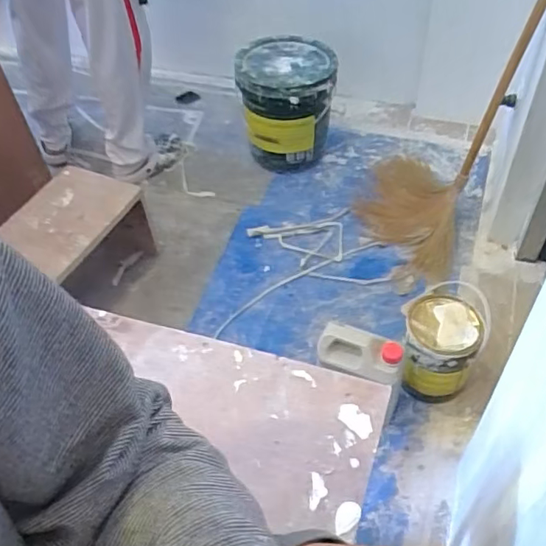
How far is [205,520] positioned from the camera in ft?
0.93

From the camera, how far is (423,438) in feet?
4.10

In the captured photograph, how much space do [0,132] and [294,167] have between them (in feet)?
2.68

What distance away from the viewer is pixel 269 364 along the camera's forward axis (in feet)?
2.26

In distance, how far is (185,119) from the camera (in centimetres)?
196.5

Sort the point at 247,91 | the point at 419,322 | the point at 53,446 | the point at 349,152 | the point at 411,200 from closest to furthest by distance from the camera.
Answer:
1. the point at 53,446
2. the point at 419,322
3. the point at 247,91
4. the point at 411,200
5. the point at 349,152

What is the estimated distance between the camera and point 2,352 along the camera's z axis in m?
0.25

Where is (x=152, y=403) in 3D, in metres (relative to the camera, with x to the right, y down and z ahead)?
(-0.077, 0.084, 0.366)

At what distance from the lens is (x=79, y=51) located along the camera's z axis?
1.55 meters

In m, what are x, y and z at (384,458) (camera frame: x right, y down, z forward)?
(0.242, 0.403, 1.213)

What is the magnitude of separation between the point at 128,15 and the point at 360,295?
35.06 inches

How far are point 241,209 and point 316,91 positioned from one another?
1.315 feet

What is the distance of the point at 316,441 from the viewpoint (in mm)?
621

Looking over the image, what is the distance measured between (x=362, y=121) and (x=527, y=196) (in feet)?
2.51

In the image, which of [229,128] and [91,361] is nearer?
[91,361]

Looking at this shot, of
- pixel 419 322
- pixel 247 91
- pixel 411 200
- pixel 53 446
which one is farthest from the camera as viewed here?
pixel 411 200

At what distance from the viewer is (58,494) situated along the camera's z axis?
305mm

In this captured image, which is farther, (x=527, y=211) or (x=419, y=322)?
(x=527, y=211)

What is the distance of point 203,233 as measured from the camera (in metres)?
1.68

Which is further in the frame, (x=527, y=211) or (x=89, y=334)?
(x=527, y=211)

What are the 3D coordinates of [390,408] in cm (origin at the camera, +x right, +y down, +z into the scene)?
(27.0, 31.0, 128.0)

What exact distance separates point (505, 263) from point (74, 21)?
1.30 m

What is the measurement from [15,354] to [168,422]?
137 mm
